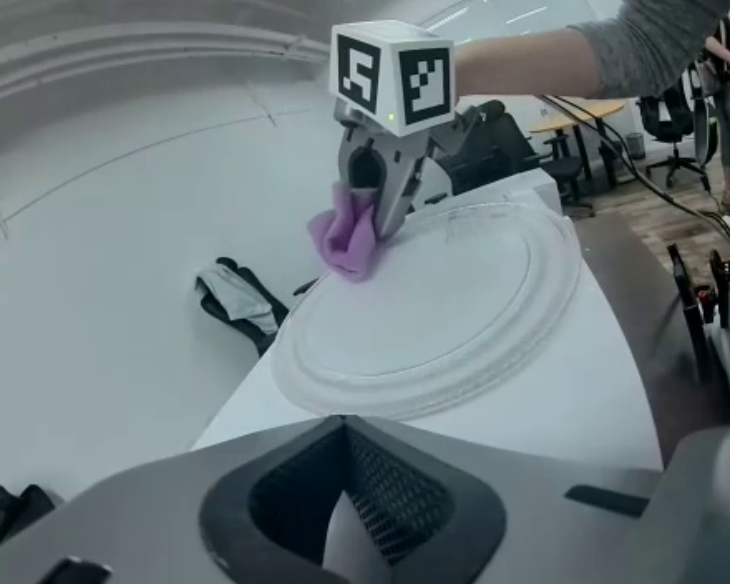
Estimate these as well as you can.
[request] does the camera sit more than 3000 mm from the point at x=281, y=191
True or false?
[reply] false
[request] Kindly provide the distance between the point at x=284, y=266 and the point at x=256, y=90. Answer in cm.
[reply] ~204.7 cm
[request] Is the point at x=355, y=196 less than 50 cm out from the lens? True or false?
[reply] true
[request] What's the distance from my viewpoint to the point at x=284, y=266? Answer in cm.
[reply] ~205.3 cm
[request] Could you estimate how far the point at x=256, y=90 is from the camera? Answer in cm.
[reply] ~213.4 cm
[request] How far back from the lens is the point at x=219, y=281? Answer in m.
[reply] ~1.489 m
